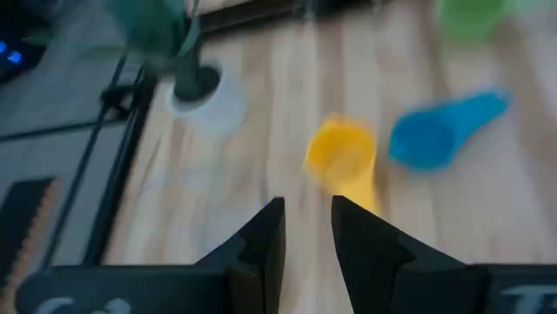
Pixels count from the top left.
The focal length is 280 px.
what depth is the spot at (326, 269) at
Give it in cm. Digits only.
30.8
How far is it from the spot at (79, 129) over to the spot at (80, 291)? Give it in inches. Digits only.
95.4
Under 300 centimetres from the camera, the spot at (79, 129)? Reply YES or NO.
YES
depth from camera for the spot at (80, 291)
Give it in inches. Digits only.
1.4
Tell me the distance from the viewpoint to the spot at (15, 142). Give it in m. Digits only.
2.188
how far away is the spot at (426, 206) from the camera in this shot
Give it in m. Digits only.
0.301
